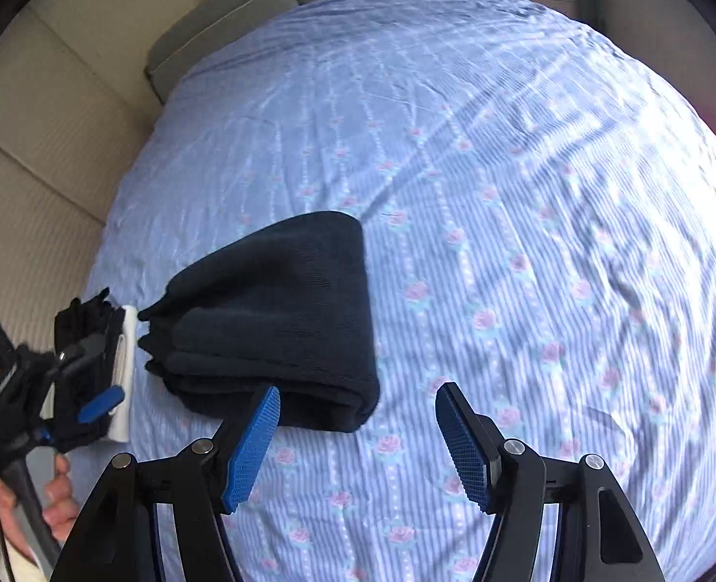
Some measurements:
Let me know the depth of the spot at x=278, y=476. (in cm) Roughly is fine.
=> 25
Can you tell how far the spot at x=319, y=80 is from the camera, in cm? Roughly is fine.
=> 50
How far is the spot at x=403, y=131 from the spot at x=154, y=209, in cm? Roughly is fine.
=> 56
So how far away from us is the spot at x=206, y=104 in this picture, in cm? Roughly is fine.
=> 75
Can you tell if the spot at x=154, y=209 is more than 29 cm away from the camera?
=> Yes
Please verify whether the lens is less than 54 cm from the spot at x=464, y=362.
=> Yes
